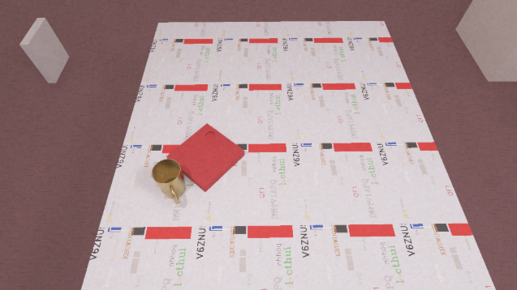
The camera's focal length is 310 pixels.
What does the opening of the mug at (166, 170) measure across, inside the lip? 2.8in
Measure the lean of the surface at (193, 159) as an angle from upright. 90 degrees
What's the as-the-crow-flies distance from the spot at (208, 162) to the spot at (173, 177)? 4.3in
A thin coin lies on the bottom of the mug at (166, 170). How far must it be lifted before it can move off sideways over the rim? 3.7in
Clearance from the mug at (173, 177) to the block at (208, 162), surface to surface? 0.5in
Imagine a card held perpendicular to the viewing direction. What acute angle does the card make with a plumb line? 55 degrees
